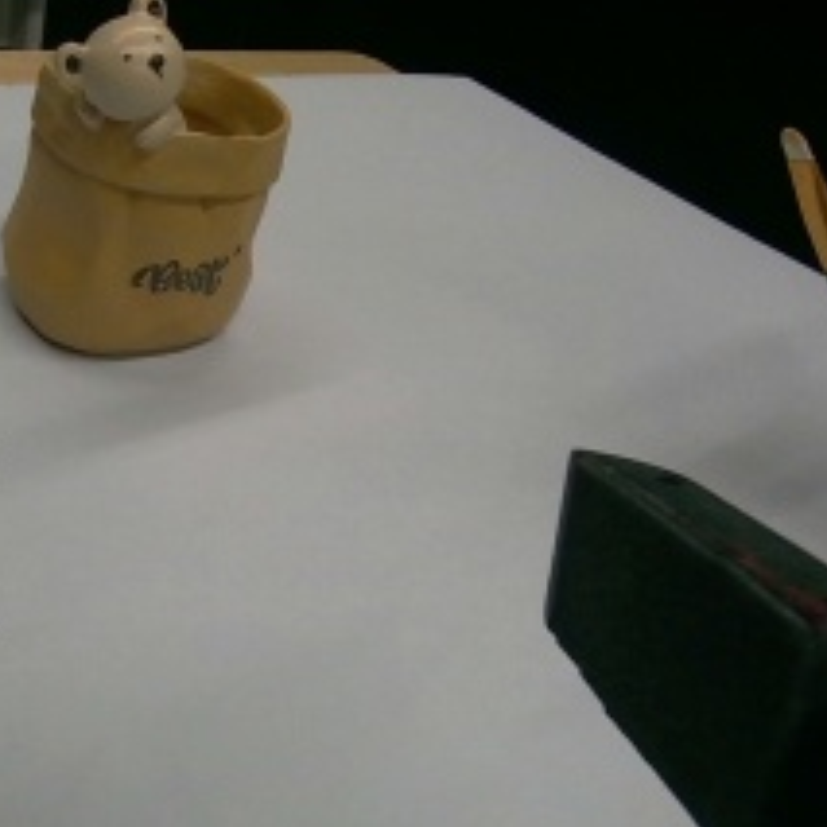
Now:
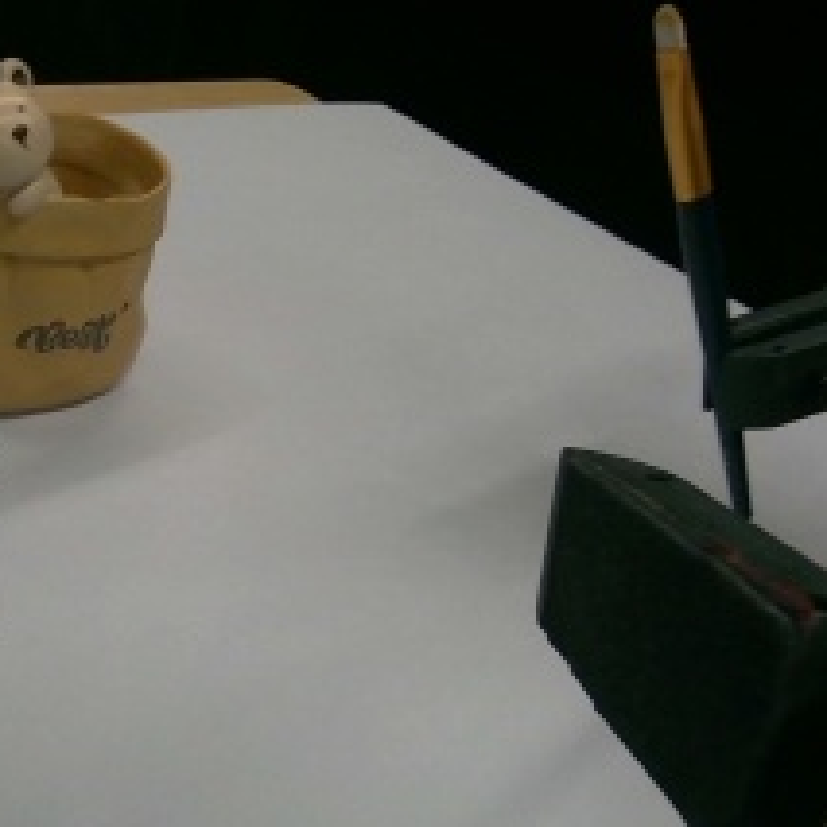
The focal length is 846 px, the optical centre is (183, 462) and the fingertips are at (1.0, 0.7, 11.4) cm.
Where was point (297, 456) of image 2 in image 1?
[399, 411]
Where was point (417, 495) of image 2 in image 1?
[507, 466]
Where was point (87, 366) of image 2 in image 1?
[197, 309]
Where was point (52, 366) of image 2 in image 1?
[164, 307]
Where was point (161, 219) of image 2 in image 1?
[279, 163]
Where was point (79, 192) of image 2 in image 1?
[203, 129]
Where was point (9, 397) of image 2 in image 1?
[119, 338]
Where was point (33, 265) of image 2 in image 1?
[154, 202]
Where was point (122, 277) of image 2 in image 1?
[238, 219]
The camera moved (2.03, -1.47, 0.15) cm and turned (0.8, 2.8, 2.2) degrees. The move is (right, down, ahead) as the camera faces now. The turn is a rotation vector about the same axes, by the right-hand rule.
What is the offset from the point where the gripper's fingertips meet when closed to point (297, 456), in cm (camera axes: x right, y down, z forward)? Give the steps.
In image 1: (399, 411)
Lens distortion: small
With the camera's turn undone = (399, 411) rotated by (-0.8, -2.8, -2.2) degrees = (353, 416)
Disparity in x = 353 - 297 = 56 px
Pixels from centre = 353 - 183 = 170 px
Depth = (focal length * move right - pixels from centre * move ahead) / disparity = (846 * 2.03 - 170 * 0.15) / 56 = (1717.38 - 25.5) / 56 = 1691.88 / 56 = 30.2 cm
Right of the camera = (x - centre x) * depth / focal length = (297 - 183) * 30.2 / 846 = 4.1 cm
Down from the camera = (y - centre y) * depth / focal length = (456 - 462) * 30.2 / 846 = -0.2 cm
Offset = (right, down, depth) - fingertips = (4.1, -0.2, 30.2) - (1.0, 0.7, 11.4) = (3.1, -0.9, 18.8) cm
If I closed now, would that point be between the fingertips? no
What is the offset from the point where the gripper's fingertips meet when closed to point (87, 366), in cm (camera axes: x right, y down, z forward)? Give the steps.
In image 1: (197, 309)
Lens distortion: small
With the camera's turn undone = (197, 309) rotated by (-0.8, -2.8, -2.2) degrees = (150, 321)
Disparity in x = 150 - 87 = 63 px
Pixels from centre = 150 - 183 = -33 px
Depth = (focal length * move right - pixels from centre * move ahead) / disparity = (846 * 2.03 - (-33) * 0.15) / 63 = (1717.38 - (-4.95)) / 63 = 1722.33 / 63 = 27.3 cm
Right of the camera = (x - centre x) * depth / focal length = (87 - 183) * 27.3 / 846 = -3.1 cm
Down from the camera = (y - centre y) * depth / focal length = (366 - 462) * 27.3 / 846 = -3.1 cm
Offset = (right, down, depth) - fingertips = (-3.1, -3.1, 27.3) - (1.0, 0.7, 11.4) = (-4.1, -3.8, 15.9) cm
If I closed now, would that point be between the fingertips? no
